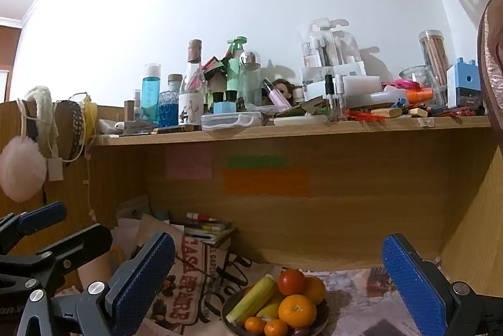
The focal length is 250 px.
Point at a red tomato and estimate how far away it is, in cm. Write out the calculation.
Position in the image: (291, 281)
Opposite edges: (277, 284), (306, 279)
Size in pixels = sqrt((306 - 277)^2 + (284 - 279)^2) = 29 px
Physical size ≈ 4.9 cm
Depth = focal length * physical size / size in pixels = 250 * 4.9 / 29 = 42.2 cm
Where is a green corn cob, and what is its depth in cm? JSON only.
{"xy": [251, 298], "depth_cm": 38.2}
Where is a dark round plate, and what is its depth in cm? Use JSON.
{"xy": [316, 330], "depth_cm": 34.1}
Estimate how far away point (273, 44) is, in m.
0.54
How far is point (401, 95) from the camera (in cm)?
31.5
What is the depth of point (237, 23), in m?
0.55
